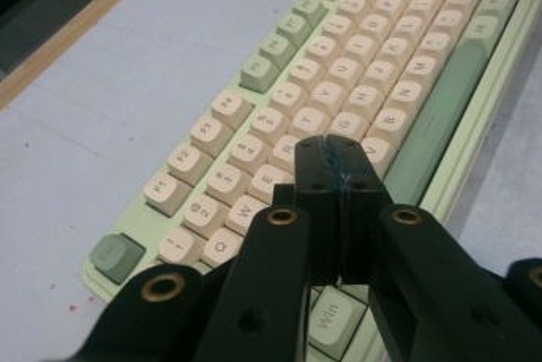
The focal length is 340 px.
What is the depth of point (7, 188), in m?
0.258
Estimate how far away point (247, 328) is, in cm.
5.3
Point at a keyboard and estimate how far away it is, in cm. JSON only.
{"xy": [381, 71], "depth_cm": 18.0}
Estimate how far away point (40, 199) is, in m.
0.243
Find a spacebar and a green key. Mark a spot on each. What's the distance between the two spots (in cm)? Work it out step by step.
Spacebar: at (425, 143), depth ~ 15.4 cm
Green key: at (117, 255), depth ~ 15.5 cm
Offset across the image ~ 14.8 cm
Depth offset = 15.5 - 15.4 = 0.1 cm
Total distance = sqrt(offset across the image**2 + depth offset**2) = sqrt(14.8**2 + 0.1**2) = 14.8 cm
